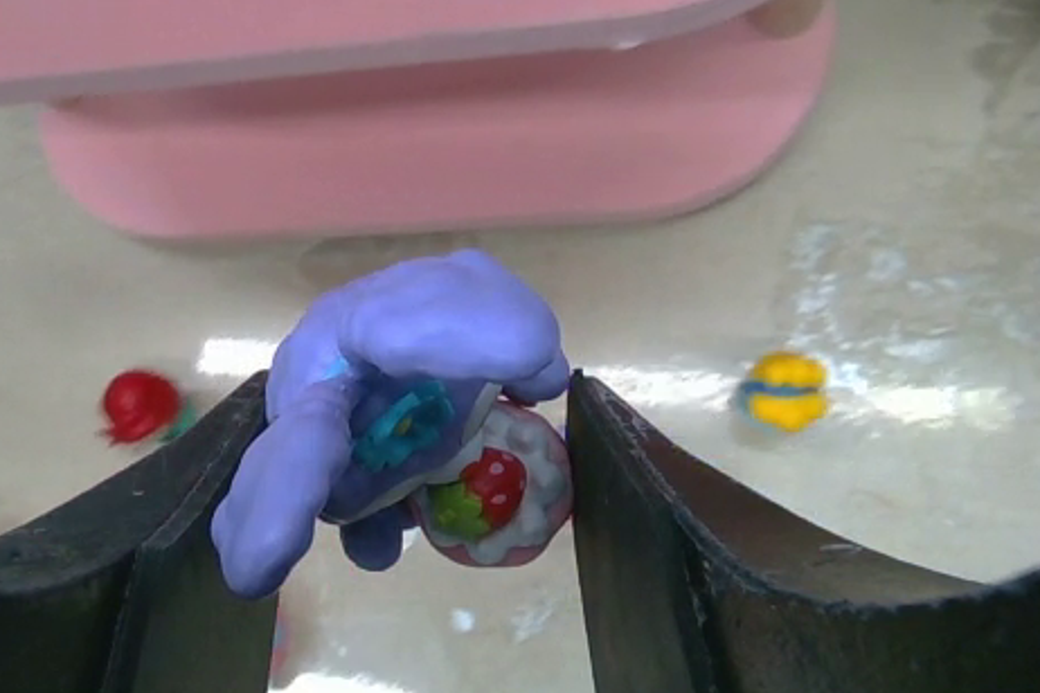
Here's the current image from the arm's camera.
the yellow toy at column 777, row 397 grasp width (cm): 3
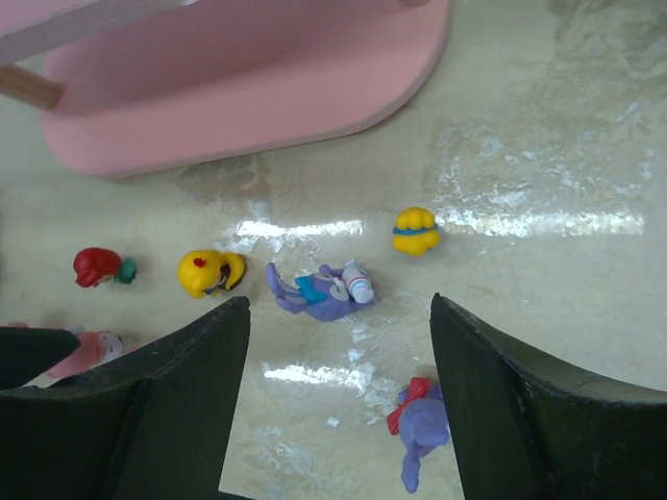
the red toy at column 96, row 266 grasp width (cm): 3
